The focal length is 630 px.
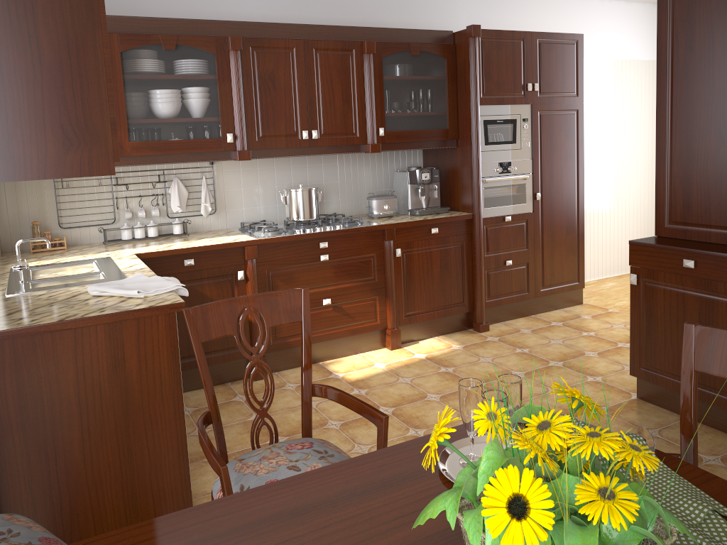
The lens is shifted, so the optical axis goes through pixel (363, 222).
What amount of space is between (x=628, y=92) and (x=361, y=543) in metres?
5.58

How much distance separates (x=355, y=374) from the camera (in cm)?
361

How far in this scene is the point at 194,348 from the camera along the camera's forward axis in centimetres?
152

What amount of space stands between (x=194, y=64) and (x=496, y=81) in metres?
2.00

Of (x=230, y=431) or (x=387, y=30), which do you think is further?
(x=387, y=30)

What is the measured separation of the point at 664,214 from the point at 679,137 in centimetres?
37

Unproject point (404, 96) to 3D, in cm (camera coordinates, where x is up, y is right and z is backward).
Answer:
(81, 26, -406)

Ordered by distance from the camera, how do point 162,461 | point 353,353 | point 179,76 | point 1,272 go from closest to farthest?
point 162,461
point 1,272
point 179,76
point 353,353

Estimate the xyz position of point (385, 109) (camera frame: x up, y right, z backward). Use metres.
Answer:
(0.72, 0.14, -4.00)

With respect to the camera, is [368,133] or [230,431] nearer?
[230,431]

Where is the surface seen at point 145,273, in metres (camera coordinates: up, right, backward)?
(-0.22, -0.93, -2.67)

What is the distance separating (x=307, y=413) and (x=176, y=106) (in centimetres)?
225

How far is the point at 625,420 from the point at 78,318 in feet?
7.74

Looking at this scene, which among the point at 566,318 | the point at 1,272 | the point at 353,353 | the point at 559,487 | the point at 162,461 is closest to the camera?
the point at 559,487

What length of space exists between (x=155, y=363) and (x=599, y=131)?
4.59 metres

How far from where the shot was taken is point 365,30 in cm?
390

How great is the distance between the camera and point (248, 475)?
4.65ft

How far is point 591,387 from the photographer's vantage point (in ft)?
10.7

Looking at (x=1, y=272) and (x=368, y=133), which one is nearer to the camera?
(x=1, y=272)

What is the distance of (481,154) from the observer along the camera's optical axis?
167 inches

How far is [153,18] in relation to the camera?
3321 mm

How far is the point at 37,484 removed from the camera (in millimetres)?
1983

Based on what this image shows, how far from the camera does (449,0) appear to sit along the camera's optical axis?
4690mm
